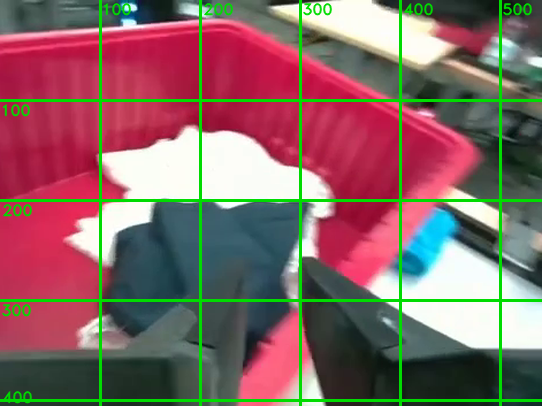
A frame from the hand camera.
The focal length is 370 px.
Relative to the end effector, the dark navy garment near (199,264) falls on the left.
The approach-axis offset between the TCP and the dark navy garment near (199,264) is two hundred forty-six millimetres.
